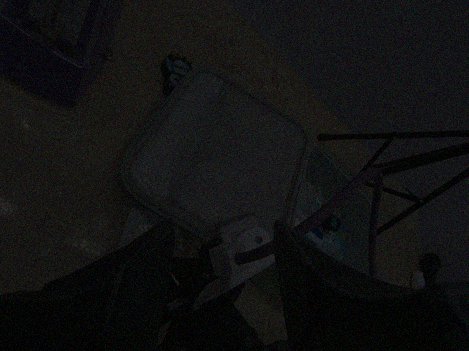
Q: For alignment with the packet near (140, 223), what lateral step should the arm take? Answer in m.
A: 0.11 metres to the left.
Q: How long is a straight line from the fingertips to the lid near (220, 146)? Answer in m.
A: ~0.26 metres.
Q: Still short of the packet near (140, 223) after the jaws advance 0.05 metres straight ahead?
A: Yes.
